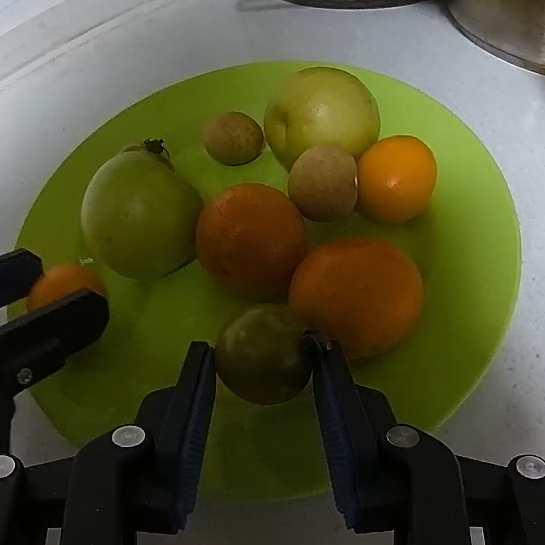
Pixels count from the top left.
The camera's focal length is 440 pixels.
The horizontal direction the small dark green fruit at (x=263, y=353) must move in the image to reach the green plate at (x=471, y=201) is right.
Against the small dark green fruit at (x=263, y=353), in depth from the camera, the green plate at (x=471, y=201) is farther.
the on-screen vertical direction for getting the small dark green fruit at (x=263, y=353) to the green plate at (x=471, y=201) is up
